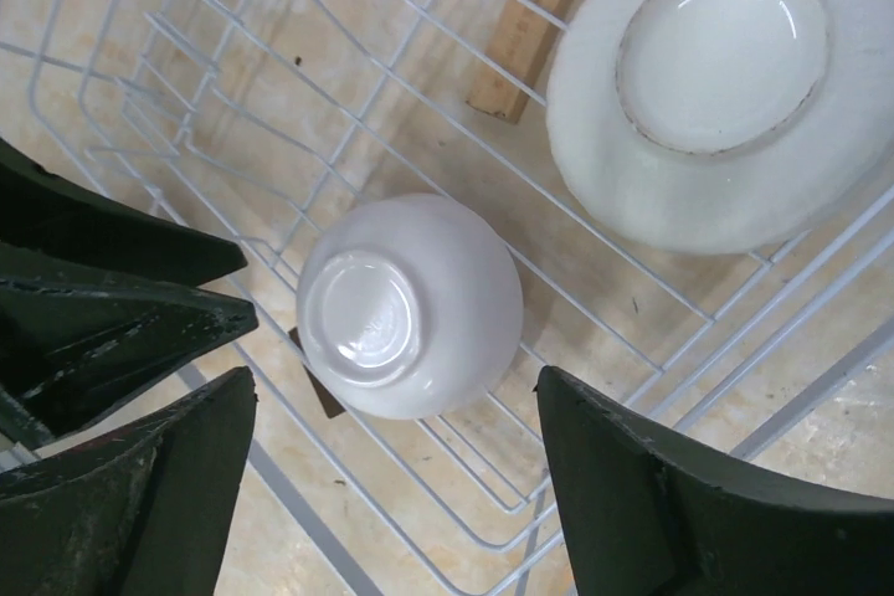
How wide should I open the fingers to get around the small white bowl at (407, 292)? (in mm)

100mm

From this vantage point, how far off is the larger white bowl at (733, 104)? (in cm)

14.9cm

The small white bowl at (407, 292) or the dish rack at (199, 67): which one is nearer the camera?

The small white bowl

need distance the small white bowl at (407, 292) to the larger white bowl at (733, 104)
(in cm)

12.3cm

